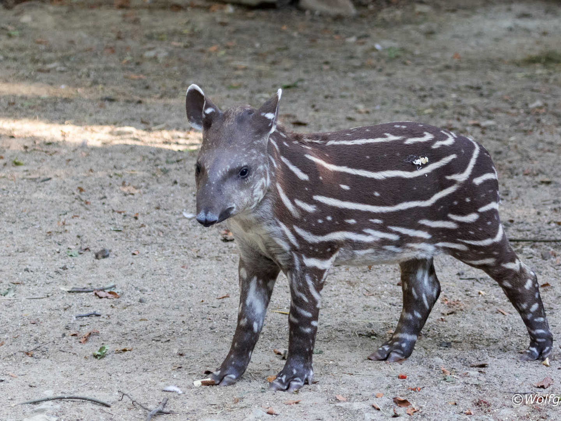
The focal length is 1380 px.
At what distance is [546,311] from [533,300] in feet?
4.35

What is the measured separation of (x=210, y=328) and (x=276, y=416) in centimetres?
257

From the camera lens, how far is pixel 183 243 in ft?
40.2

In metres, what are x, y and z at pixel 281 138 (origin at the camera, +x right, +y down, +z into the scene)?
(0.01, -0.42, 8.04)

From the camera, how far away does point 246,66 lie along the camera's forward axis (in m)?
21.4

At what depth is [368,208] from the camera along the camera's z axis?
8213 mm

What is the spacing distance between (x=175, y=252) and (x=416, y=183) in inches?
155

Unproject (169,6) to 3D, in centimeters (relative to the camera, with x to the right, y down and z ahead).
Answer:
(-204, -376, 2532)

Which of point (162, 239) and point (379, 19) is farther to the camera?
point (379, 19)

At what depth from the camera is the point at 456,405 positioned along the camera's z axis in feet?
24.8

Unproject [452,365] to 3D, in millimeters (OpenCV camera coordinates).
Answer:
(1085, 977, 8676)

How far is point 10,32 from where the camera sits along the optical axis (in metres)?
22.6

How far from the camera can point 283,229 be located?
765cm

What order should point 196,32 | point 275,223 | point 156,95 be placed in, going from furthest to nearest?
point 196,32 → point 156,95 → point 275,223

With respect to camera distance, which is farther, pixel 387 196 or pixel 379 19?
pixel 379 19

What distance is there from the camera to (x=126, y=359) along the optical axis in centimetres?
867

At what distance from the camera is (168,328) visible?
9.66 metres

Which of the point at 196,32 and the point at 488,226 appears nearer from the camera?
the point at 488,226

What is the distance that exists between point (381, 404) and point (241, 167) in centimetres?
150

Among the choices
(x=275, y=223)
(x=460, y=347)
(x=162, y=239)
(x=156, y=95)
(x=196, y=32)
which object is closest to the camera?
(x=275, y=223)

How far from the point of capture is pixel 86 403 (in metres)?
7.42

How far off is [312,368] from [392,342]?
1.21 metres

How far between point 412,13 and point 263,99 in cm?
939
